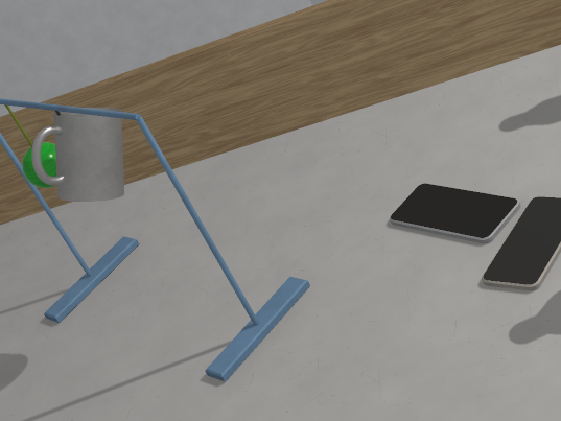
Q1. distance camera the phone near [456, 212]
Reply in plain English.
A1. The distance from the camera to the phone near [456, 212] comes out to 1.38 m.

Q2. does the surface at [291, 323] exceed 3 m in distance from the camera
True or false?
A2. false

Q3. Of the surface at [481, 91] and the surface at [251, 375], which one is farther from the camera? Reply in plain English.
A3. Of the two, the surface at [251, 375] and the surface at [481, 91], the farther is the surface at [481, 91].

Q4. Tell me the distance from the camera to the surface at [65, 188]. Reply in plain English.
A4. The surface at [65, 188] lies at roughly 1.34 m from the camera.

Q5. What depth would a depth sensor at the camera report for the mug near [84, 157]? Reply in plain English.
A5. Relative to the camera, the mug near [84, 157] sits at a depth of 1.32 m.

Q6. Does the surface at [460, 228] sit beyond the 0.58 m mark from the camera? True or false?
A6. true

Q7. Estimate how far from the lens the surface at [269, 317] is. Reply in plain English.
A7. The camera sees the surface at [269, 317] at a depth of 1.36 m.

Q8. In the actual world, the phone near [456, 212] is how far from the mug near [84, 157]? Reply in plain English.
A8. Between the phone near [456, 212] and the mug near [84, 157], the distance is 0.43 m.

